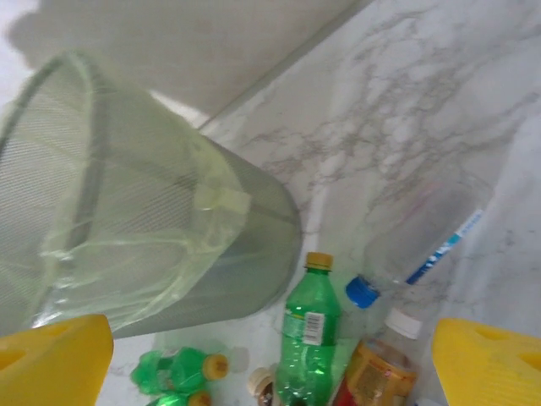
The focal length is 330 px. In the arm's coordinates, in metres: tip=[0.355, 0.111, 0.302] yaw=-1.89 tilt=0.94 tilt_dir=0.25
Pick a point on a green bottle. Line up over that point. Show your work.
Green bottle: at (308, 331)
Spot straight below the gripper: (456, 320)
Gap right in the image ≈ -0.126 m
Gap up in the image ≈ -0.011 m
Image right, in the arm's axes = (cos(yaw), sin(yaw)) = (cos(-1.89), sin(-1.89)) = (-0.314, -0.949)
Image up, in the arm's axes = (-sin(yaw), cos(yaw)) = (0.949, -0.314)
Move = gap right × image right + gap up × image up = -0.126 × (-0.314, -0.949) + (-0.011) × (0.949, -0.314) = (0.029, 0.123) m
Target = tip + move = (0.355, 0.111) + (0.029, 0.123) = (0.384, 0.234) m
Length of the move = √(0.029² + 0.123²) = 0.126 m
Lined up before the move (within 0.02 m)? 0.126 ≥ 0.02, so no
